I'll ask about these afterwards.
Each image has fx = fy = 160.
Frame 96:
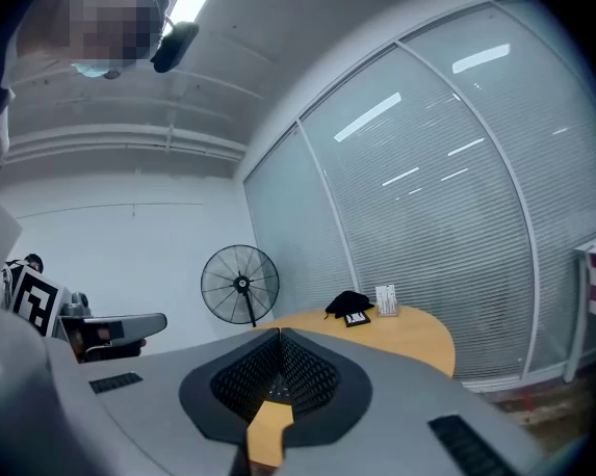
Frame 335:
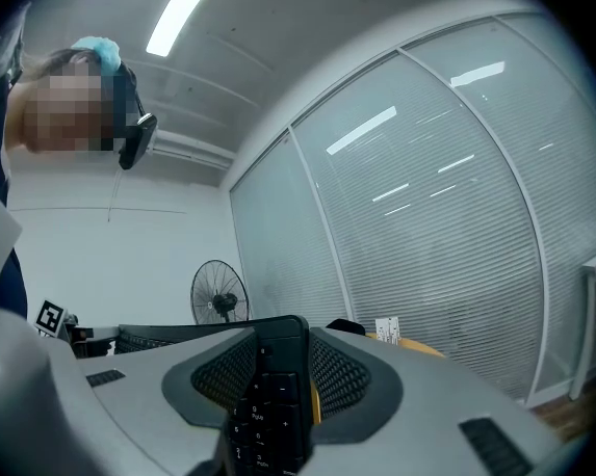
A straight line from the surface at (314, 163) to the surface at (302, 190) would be 22 centimetres long.
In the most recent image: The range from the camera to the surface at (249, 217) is 159 centimetres.
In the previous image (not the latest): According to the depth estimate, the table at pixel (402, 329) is 47 centimetres from the camera.
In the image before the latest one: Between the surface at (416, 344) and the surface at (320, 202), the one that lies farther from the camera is the surface at (320, 202).
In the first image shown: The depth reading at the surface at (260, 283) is 149 centimetres.
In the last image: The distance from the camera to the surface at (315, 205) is 109 centimetres.
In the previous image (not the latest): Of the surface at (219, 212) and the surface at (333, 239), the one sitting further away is the surface at (219, 212).
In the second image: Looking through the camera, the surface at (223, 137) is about 205 centimetres away.
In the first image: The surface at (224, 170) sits 220 centimetres from the camera.
